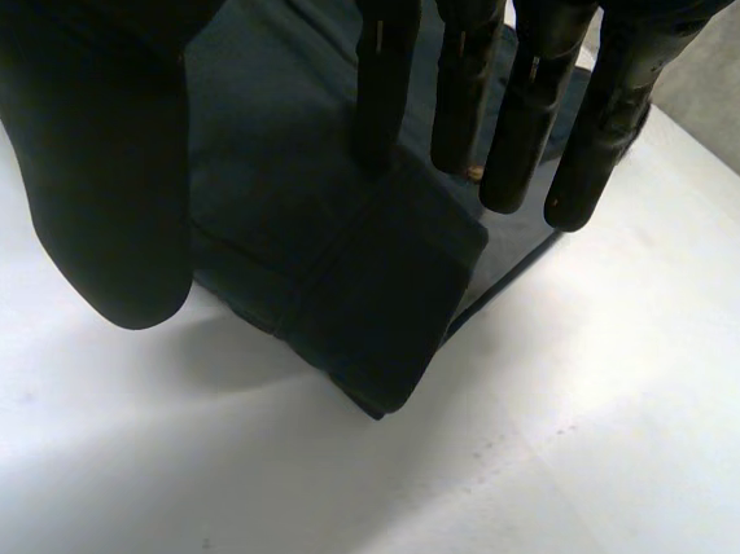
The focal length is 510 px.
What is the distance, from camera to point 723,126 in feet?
1.84

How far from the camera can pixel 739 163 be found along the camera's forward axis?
0.56 meters

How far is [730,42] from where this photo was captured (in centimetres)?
54.6

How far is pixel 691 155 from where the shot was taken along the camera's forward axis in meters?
0.52
